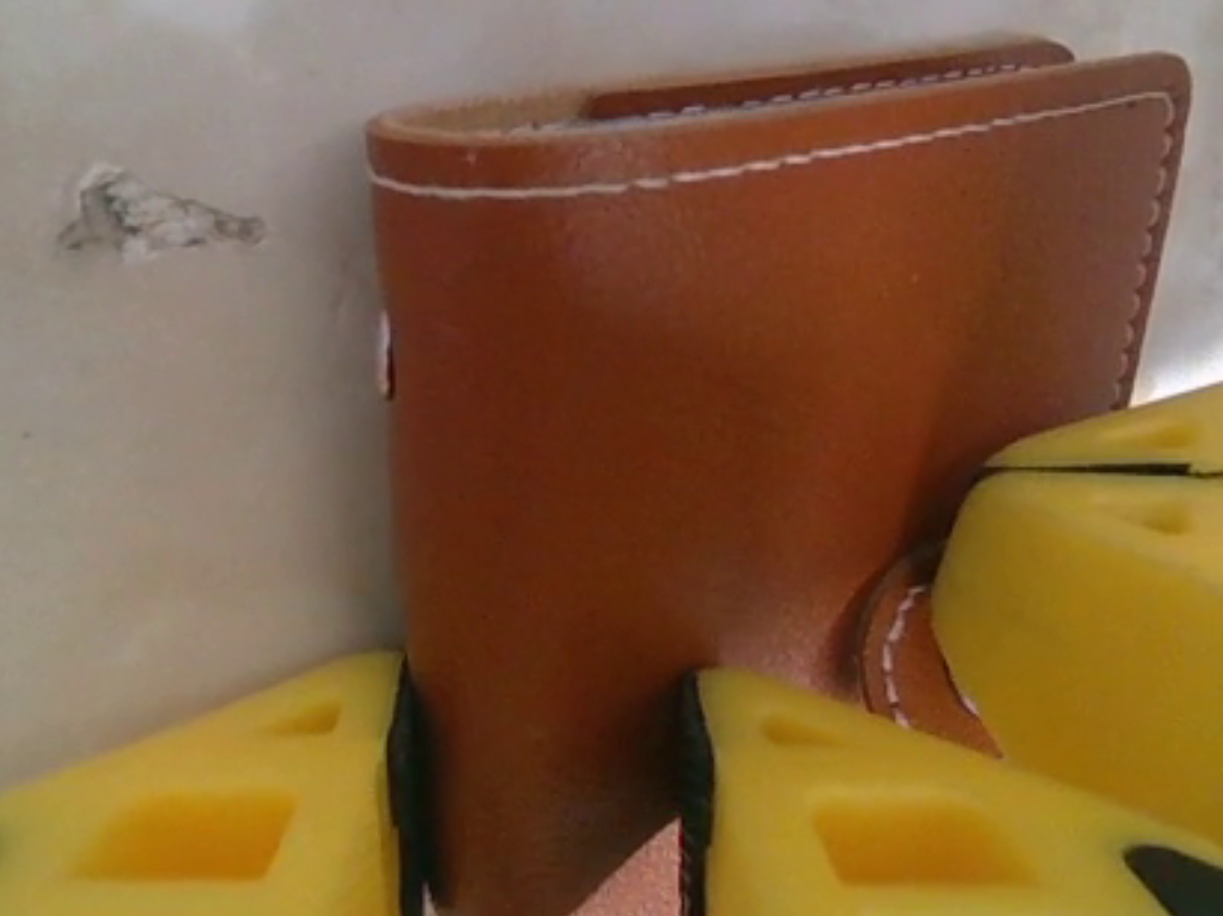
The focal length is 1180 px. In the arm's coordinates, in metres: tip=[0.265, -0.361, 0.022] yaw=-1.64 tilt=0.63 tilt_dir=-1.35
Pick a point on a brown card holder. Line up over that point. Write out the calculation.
Brown card holder: pixel (772, 373)
Going straight down, the gripper lands at: (555, 722)
Error right in the picture ≈ 0.012 m
Error up in the picture ≈ 0.030 m
Picture right, in the arm's axes = (cos(yaw), sin(yaw)) = (cos(-1.64), sin(-1.64)) = (-0.069, -0.998)
Picture up, in the arm's axes = (-sin(yaw), cos(yaw)) = (0.998, -0.069)
Move = error right × picture right + error up × picture up = 0.012 × (-0.069, -0.998) + 0.030 × (0.998, -0.069) = (0.029, -0.014) m
Target = tip + move = (0.265, -0.361) + (0.029, -0.014) = (0.294, -0.375) m
Distance to move = √(0.029² + (-0.014)²) = 0.032 m
Lined up before moving (within 0.02 m)? 0.032 ≥ 0.02, so no
